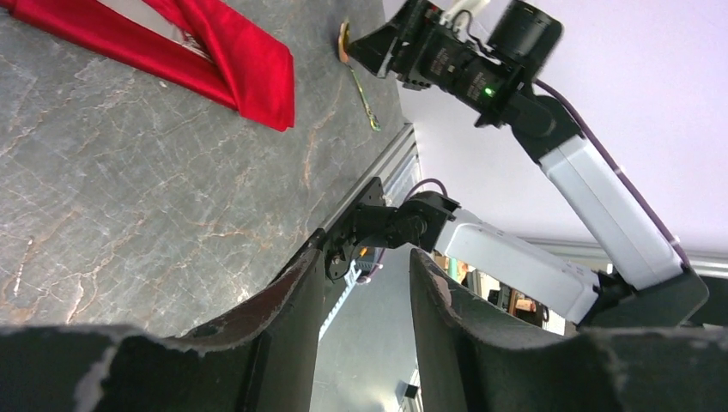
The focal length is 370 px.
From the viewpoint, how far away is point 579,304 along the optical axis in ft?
1.420

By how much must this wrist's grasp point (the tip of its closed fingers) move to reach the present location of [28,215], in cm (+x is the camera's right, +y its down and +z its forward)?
(-20.1, -1.4, 6.9)

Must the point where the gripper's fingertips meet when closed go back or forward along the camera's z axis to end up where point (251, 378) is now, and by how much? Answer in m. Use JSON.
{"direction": "back", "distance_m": 0.091}

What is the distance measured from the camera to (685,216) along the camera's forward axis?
66.8 cm

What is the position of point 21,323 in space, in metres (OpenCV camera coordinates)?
(-0.207, 0.069, 0.219)

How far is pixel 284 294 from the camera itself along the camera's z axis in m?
0.095

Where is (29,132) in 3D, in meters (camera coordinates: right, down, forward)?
(-0.201, -0.044, 0.217)

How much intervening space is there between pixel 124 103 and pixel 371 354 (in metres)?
0.544

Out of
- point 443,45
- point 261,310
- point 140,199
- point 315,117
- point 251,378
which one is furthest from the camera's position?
point 315,117

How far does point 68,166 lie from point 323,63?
32.4 cm

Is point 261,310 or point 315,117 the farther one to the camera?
point 315,117

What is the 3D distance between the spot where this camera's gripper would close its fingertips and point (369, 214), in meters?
0.398

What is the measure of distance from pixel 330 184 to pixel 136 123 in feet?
0.888

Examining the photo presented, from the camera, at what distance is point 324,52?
485 millimetres

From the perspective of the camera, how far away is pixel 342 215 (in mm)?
539

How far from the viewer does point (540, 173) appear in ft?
2.383

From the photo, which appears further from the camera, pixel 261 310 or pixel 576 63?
pixel 576 63

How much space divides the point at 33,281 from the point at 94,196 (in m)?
0.061

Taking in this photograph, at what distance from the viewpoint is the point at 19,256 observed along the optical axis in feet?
0.710

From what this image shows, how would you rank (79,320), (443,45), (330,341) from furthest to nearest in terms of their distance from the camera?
(330,341), (443,45), (79,320)

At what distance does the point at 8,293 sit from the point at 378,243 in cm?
40.0

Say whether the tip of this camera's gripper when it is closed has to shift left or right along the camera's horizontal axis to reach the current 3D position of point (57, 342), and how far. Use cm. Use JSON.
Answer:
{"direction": "left", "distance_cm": 2.6}

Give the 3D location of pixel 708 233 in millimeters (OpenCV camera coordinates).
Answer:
(618, 49, 671)

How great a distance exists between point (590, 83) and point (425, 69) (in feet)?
1.086

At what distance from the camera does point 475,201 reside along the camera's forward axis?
82.9cm

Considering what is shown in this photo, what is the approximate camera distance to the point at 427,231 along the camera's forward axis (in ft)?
1.620
